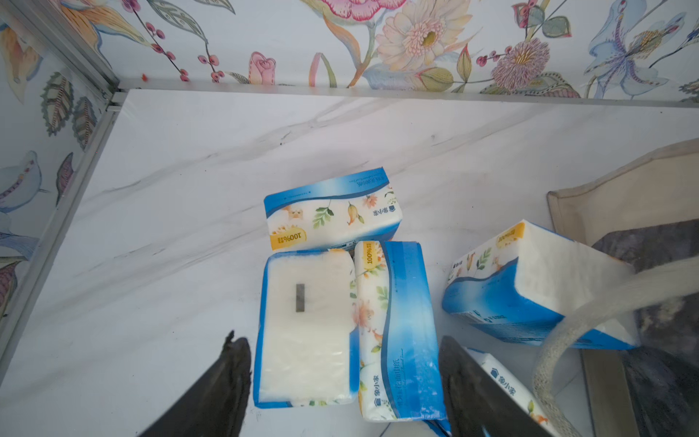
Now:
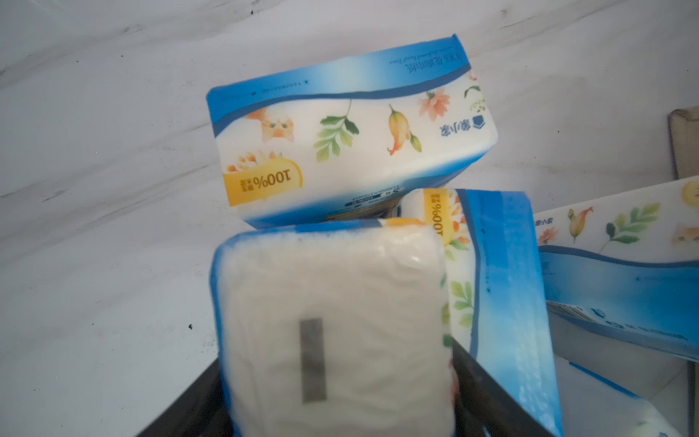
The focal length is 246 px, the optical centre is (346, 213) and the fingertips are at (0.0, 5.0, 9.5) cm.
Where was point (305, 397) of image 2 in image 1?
[297, 309]
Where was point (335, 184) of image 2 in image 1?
[322, 239]
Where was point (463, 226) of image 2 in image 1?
[383, 259]
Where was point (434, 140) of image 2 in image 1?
[370, 218]
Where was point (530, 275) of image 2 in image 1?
[418, 283]
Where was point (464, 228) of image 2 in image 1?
[383, 260]
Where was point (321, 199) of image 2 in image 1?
[315, 246]
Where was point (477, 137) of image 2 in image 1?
[391, 215]
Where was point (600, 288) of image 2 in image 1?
[473, 296]
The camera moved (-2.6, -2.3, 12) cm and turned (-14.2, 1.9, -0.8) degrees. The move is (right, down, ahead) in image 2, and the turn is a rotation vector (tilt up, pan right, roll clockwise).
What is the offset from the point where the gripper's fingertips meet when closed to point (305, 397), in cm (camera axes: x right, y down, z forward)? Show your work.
Match in image 1: (297, 309)
Lens distortion: small
Without the rotation = (297, 309) rotated by (14.2, -1.9, 0.8) degrees = (291, 243)
Parallax in y = 243 - 397 = -154 px
Pixels from centre = 243 - 213 = 30 px
Depth = (focal length · move down - pixels from centre · move ahead) / parallax = (246 · (-2.3) - 30 · 12) / (-154) = (-565.8 - 360) / (-154) = -925.8 / (-154) = 6.0 cm
Right of the camera ≈ -1.0 cm
Down from the camera ≈ 4.2 cm
Offset = (right, down, depth) - fingertips = (-1.0, 4.2, 6.0) - (0.0, 5.0, 9.5) = (-1.0, -0.8, -3.5) cm
Would closing now pinch that exact spot? no
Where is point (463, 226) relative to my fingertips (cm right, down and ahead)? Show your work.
Match in image 1: (383, 259)
Lens distortion: small
Without the rotation = (383, 259) rotated by (14.2, -1.9, 0.8) degrees = (374, 198)
Parallax in x = 374 - 463 = -89 px
Pixels from centre = 374 - 346 = 28 px
Depth = (focal length · move right - pixels from centre · move ahead) / parallax = (246 · (-2.6) - 28 · 12) / (-89) = (-639.6 - 336) / (-89) = -975.6 / (-89) = 11.0 cm
Right of the camera = (x - centre x) · depth / focal length = (463 - 346) · 11.0 / 246 = 5.2 cm
Down from the camera = (y - centre y) · depth / focal length = (226 - 213) · 11.0 / 246 = 0.6 cm
Offset = (right, down, depth) - fingertips = (5.2, 0.6, 11.0) - (0.0, 5.0, 9.5) = (5.2, -4.4, 1.5) cm
Would closing now pinch that exact spot? no
